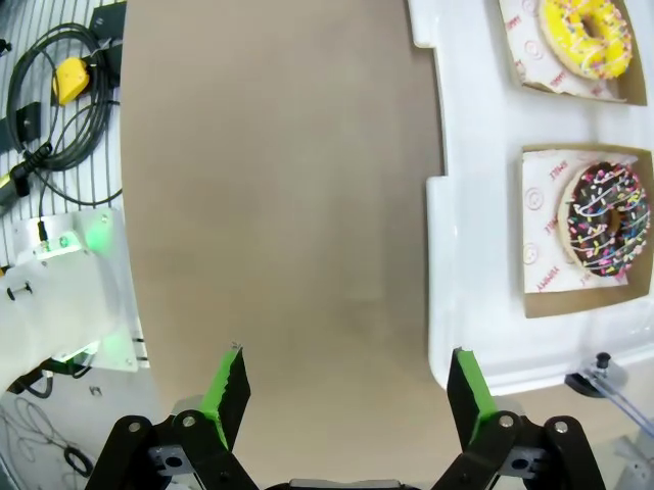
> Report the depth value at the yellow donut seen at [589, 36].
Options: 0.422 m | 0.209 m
0.209 m
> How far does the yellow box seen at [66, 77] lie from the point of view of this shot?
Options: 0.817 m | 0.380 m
0.380 m
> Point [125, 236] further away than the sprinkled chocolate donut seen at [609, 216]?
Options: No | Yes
Yes
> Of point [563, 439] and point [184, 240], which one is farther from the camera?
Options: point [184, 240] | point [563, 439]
point [184, 240]
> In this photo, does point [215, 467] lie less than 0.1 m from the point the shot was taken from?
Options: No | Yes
Yes
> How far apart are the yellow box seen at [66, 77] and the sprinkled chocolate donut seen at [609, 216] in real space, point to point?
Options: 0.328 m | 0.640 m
0.640 m
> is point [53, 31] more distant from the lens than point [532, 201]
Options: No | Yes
Yes
